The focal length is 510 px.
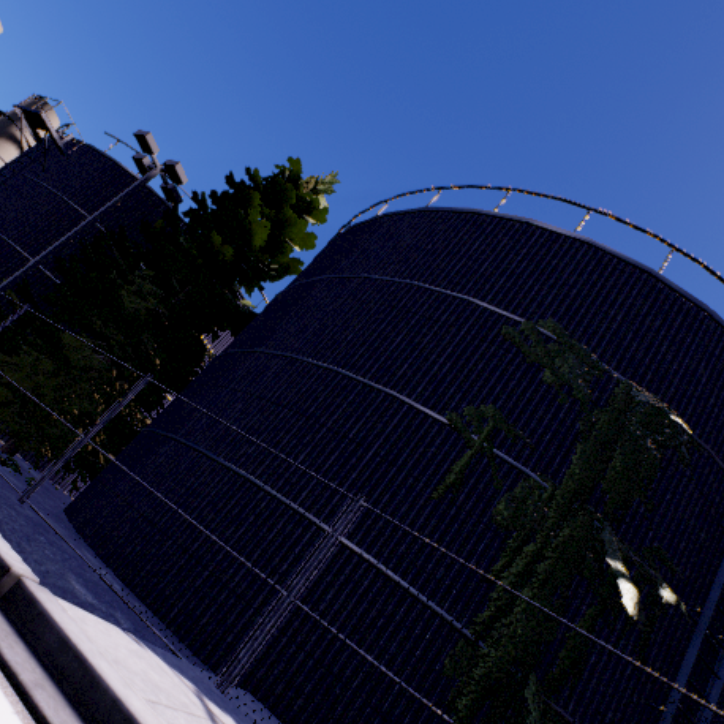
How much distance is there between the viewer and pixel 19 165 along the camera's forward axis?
76.7 feet

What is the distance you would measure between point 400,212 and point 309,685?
41.4ft

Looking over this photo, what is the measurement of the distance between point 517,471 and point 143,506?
753cm

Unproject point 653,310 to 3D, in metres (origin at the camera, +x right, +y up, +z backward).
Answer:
(6.38, 1.05, -12.18)

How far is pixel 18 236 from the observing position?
2052 centimetres

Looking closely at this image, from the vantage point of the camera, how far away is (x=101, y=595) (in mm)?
6181

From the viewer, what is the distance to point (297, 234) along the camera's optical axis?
68.5 feet

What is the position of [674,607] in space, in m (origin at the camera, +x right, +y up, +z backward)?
(5.75, -4.61, -9.64)

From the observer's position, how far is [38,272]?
20.1 meters

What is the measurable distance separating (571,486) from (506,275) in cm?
515

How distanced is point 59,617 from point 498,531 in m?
7.47

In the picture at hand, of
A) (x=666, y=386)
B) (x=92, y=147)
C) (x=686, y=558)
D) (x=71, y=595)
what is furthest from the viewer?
(x=92, y=147)

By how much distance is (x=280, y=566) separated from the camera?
8.40 m

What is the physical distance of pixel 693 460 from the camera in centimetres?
1087

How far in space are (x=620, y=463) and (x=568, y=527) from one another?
5.80 ft

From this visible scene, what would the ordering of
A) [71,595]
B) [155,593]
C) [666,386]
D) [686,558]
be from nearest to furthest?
[71,595] < [155,593] < [686,558] < [666,386]

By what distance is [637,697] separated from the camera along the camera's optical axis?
8.75 m

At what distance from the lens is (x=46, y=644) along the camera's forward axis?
304 cm

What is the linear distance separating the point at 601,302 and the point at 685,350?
2006 mm

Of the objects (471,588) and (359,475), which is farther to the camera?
(359,475)

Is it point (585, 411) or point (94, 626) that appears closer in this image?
point (94, 626)

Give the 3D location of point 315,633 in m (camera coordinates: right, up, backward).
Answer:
(-0.76, -4.41, -7.75)

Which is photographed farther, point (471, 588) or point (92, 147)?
point (92, 147)
